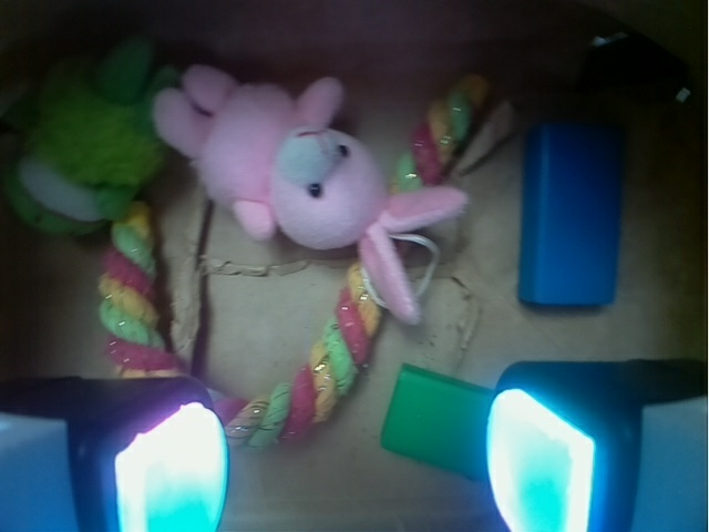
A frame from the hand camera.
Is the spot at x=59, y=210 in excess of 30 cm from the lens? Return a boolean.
False
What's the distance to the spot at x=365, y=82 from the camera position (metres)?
0.150 m.
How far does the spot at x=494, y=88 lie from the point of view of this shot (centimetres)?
14.5 cm.
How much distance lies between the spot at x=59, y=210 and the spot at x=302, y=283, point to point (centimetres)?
9.9 cm.
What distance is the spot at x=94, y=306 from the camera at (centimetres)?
16.3 cm.
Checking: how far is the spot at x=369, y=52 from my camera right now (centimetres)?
14.5 cm.
